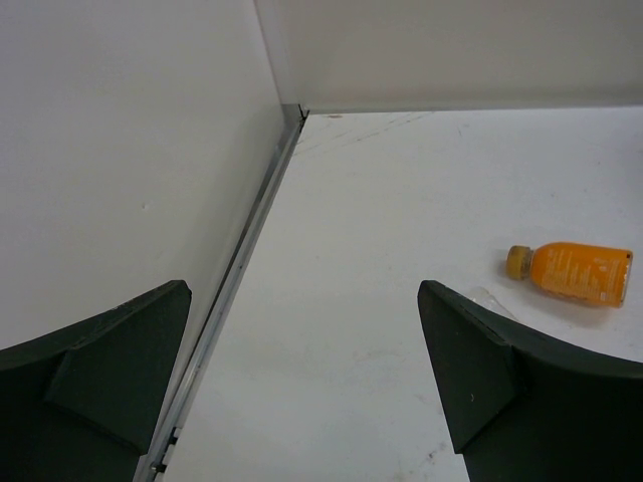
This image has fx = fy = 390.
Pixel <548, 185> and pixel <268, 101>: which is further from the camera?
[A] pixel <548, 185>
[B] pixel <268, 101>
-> [B]
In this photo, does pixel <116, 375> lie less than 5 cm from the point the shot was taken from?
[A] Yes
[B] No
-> [B]
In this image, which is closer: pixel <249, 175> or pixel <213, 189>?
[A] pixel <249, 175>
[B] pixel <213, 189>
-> [B]
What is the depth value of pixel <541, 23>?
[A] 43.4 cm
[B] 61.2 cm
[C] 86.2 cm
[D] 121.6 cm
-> [B]
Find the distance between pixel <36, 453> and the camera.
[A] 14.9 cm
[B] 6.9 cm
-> [B]
